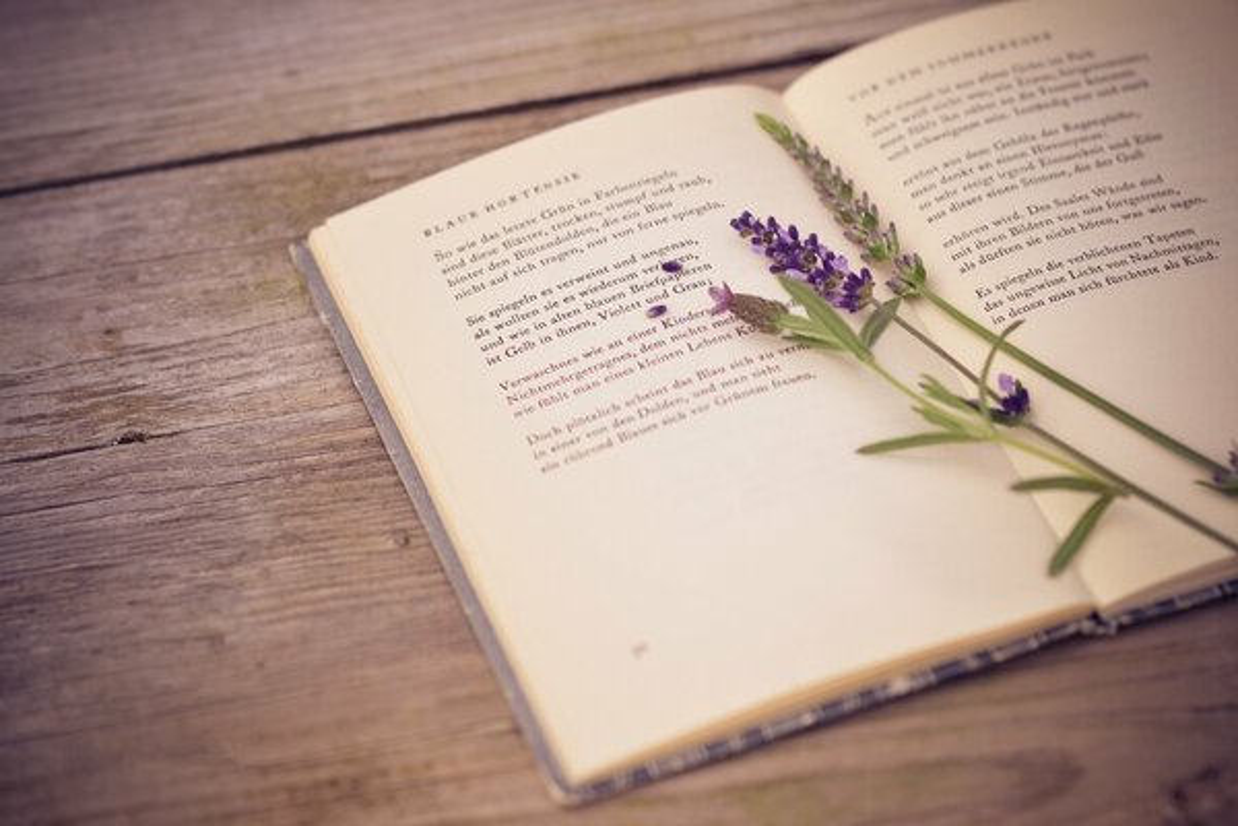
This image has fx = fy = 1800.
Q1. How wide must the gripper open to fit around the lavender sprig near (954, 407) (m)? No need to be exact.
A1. 0.03 m

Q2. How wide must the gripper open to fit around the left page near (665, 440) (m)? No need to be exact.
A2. 0.12 m

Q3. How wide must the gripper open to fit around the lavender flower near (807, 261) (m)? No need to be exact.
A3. 0.01 m

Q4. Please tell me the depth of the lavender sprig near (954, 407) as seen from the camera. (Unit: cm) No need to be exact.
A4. 42 cm

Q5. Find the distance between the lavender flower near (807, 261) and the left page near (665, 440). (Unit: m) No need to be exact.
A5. 0.06 m

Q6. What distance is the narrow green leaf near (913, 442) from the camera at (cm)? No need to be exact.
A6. 41 cm

